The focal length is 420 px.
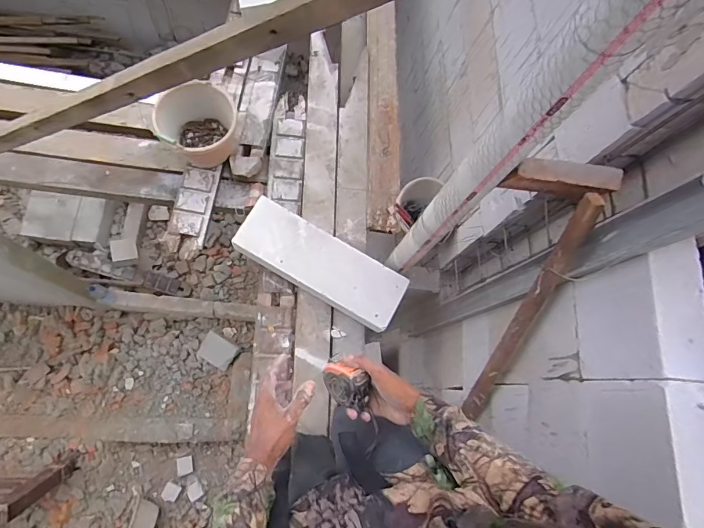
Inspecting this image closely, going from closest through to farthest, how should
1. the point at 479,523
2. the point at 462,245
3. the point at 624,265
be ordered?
the point at 479,523 < the point at 624,265 < the point at 462,245

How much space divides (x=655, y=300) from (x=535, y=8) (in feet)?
2.88

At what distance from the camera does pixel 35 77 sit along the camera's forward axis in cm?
168.3

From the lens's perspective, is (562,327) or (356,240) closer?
(562,327)

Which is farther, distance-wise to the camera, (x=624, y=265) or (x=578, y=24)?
(x=624, y=265)

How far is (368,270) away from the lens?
1471mm

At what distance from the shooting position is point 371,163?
169.0cm

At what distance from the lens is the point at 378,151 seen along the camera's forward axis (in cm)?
172.1

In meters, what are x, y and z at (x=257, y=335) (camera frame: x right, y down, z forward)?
(-0.347, 0.257, 1.483)

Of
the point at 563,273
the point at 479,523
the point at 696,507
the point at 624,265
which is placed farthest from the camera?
the point at 563,273

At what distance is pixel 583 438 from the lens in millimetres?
890

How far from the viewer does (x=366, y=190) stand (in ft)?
5.41

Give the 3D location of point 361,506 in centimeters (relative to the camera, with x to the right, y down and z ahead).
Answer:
(0.9, 25.7, 44.3)

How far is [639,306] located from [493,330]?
55.6 cm

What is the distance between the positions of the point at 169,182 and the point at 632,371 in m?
1.53

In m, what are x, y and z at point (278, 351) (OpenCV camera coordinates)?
(-0.264, 0.310, 1.451)

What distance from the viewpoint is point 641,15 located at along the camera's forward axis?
0.49 metres

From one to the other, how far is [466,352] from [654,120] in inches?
36.68

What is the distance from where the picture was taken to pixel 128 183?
156.4 centimetres

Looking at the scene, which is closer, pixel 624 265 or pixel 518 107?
pixel 518 107

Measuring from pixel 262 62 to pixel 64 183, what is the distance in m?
0.91

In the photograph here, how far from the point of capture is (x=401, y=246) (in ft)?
4.71

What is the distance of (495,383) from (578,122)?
71.9cm
